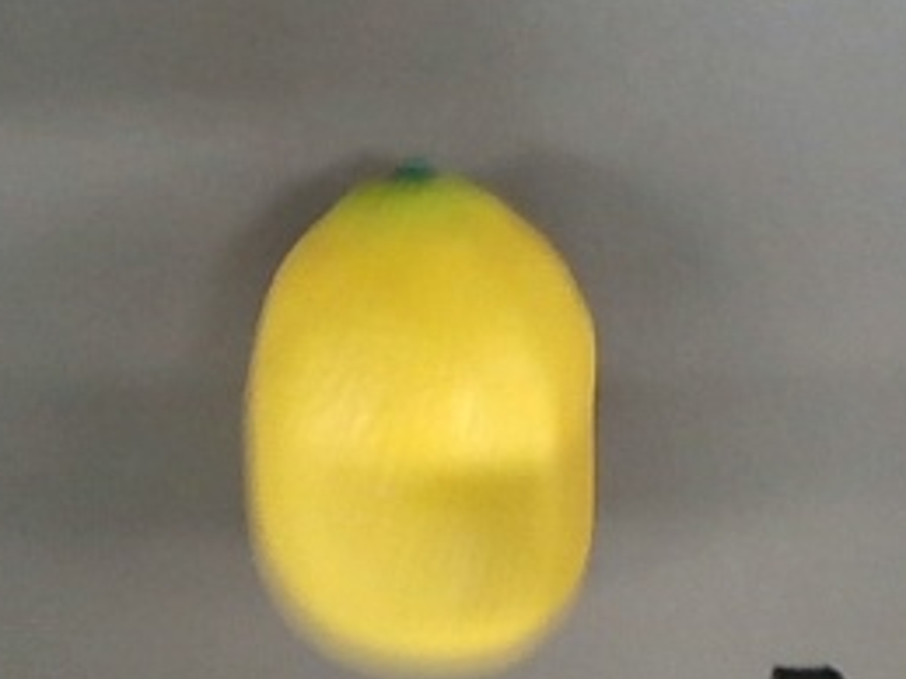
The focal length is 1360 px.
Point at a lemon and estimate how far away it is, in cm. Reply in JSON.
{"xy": [425, 362], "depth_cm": 21.1}
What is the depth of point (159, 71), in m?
0.25
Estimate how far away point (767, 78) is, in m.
0.25
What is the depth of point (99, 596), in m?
0.28
